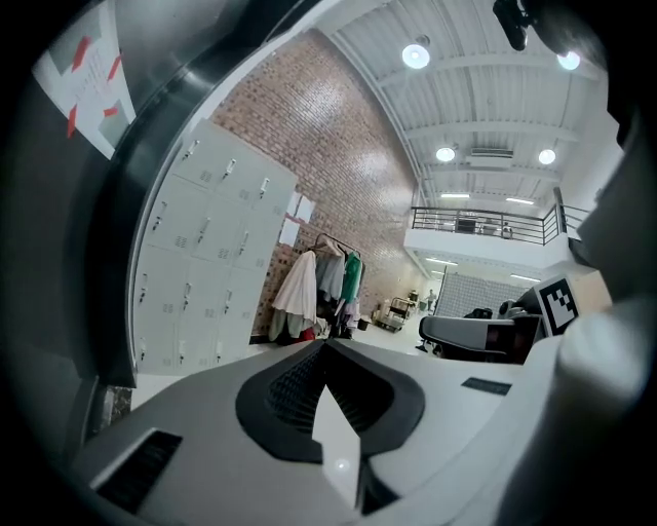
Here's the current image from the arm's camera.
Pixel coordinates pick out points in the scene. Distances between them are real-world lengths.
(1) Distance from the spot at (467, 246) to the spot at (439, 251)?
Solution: Around 0.81 m.
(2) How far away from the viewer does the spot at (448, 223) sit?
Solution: Around 4.46 m.
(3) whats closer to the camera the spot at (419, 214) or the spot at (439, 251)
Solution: The spot at (439, 251).
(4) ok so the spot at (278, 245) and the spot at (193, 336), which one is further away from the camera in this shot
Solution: The spot at (278, 245).
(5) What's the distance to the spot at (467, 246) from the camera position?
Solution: Around 3.44 m.
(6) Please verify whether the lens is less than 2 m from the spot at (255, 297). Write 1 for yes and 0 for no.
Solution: 1
